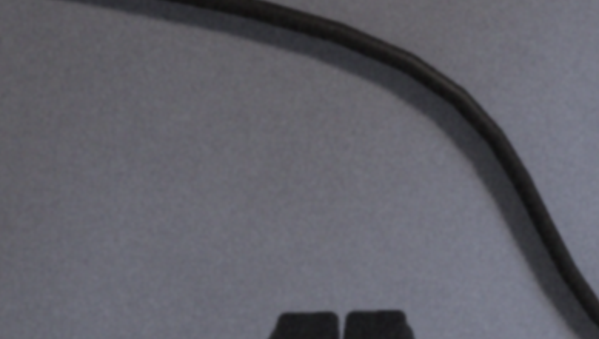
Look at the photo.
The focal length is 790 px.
Question: I need the actual distance from the spot at (505,259) to the spot at (114,304), not the on-screen one. Tell me briefly.
Answer: Straight line: 7.7 cm.

Question: dist the spot at (436,142) to the spot at (194,293)? Tell me briefly.
Answer: Looks like 5.6 cm.

Question: Would you say the spot at (31,82) lies more than 8 cm from where the camera is? Return a boolean.
Answer: True

Question: What's the range from the camera to the spot at (505,259)? Tell me briefly.
Answer: The depth is 15.0 cm.

